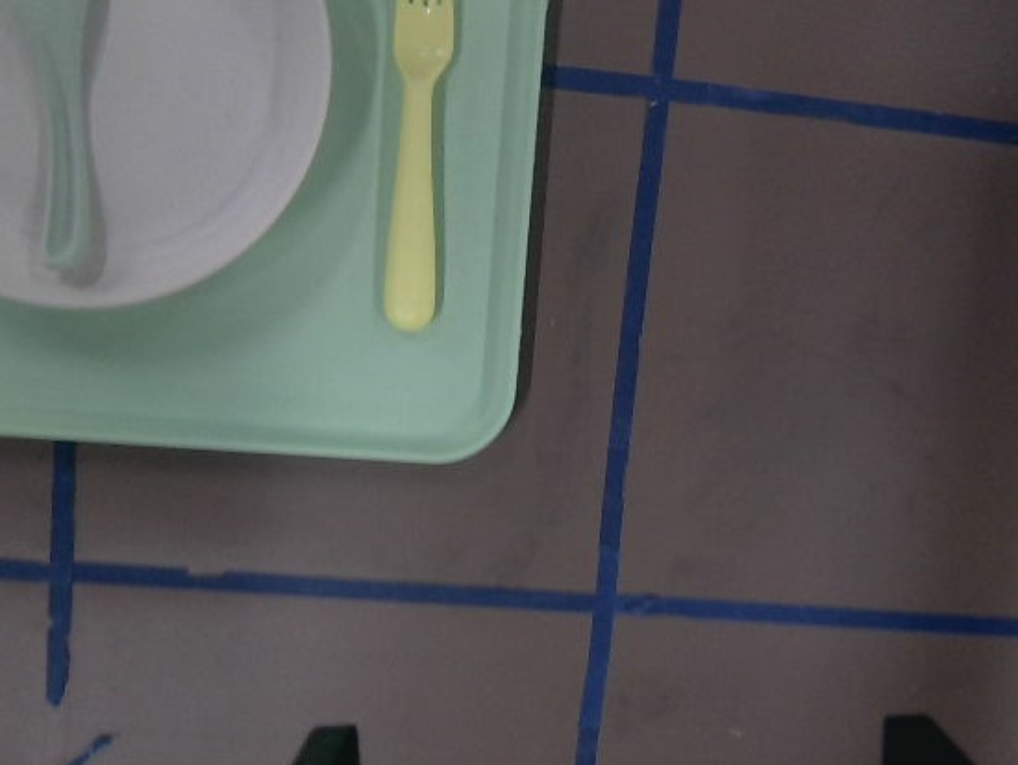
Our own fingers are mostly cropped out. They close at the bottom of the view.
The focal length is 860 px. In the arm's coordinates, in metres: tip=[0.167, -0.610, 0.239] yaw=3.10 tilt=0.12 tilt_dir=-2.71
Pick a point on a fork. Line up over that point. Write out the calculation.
Fork: at (422, 49)
Where the gripper would land: (530, 532)
Gap right in the image ≈ -0.041 m
Gap up in the image ≈ 0.210 m
Image right, in the arm's axes = (cos(yaw), sin(yaw)) = (cos(3.10), sin(3.10)) = (-0.999, 0.042)
Image up, in the arm's axes = (-sin(yaw), cos(yaw)) = (-0.042, -0.999)
Move = gap right × image right + gap up × image up = -0.041 × (-0.999, 0.042) + 0.210 × (-0.042, -0.999) = (0.032, -0.212) m
New position = tip + move = (0.167, -0.610) + (0.032, -0.212) = (0.199, -0.822) m
Distance to move = √(0.032² + (-0.212)²) = 0.214 m
Already lined up (within 0.02 m)? 0.214 ≥ 0.02, so no
